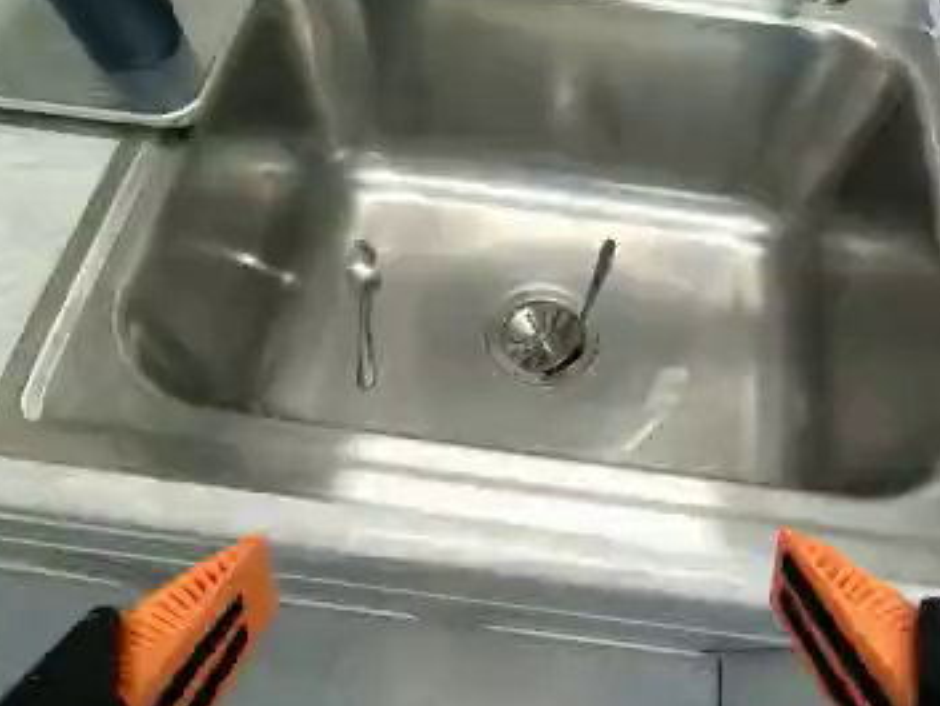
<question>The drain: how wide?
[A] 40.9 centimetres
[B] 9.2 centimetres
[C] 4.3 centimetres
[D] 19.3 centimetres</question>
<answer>[B]</answer>
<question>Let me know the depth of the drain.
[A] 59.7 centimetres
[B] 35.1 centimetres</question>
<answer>[A]</answer>
